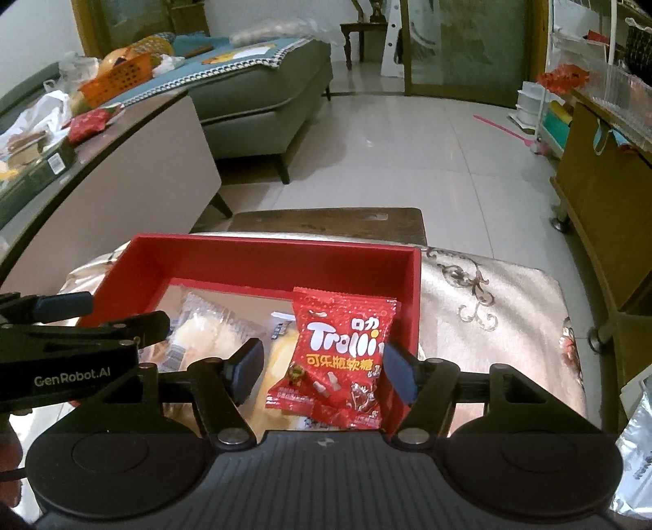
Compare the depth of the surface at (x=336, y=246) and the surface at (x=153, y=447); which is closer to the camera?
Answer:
The surface at (x=153, y=447) sits closer.
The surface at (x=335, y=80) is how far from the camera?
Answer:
Close to 174.2 centimetres.
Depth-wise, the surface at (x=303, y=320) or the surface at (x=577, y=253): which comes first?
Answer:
The surface at (x=303, y=320) sits closer.
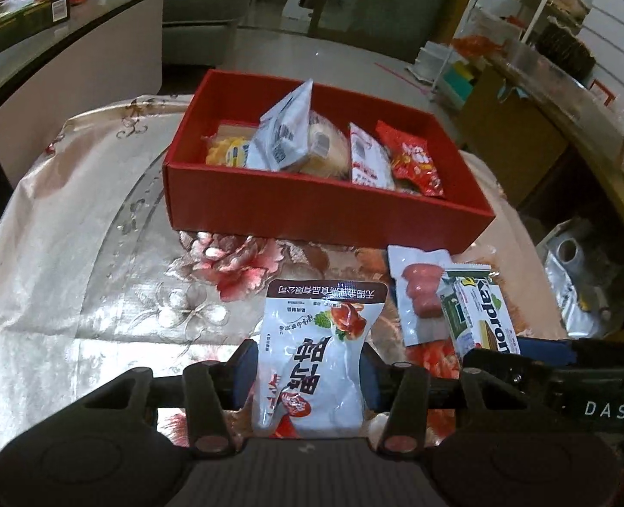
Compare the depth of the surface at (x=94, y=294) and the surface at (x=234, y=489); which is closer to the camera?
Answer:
The surface at (x=234, y=489) sits closer.
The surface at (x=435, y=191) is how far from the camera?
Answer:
Close to 33.0 centimetres.
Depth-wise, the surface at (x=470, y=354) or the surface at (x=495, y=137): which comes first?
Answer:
The surface at (x=470, y=354) sits closer.
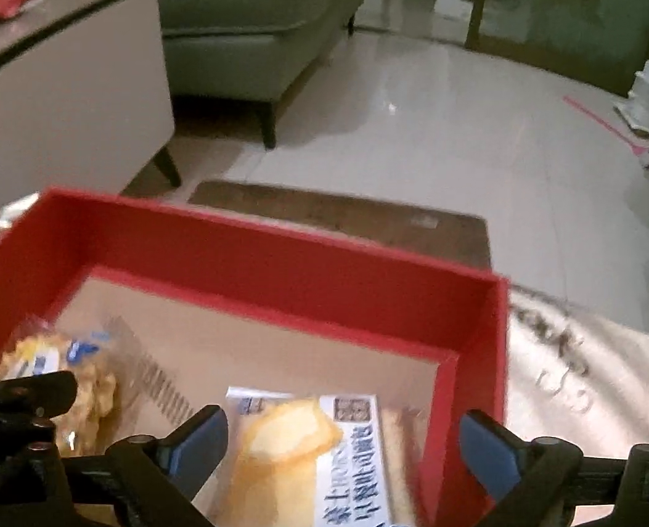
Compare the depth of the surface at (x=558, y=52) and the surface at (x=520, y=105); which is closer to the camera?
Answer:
The surface at (x=520, y=105) sits closer.
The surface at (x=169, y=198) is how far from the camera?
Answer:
Close to 80.4 centimetres.
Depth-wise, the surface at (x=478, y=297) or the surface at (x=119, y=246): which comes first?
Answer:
The surface at (x=478, y=297) sits closer.
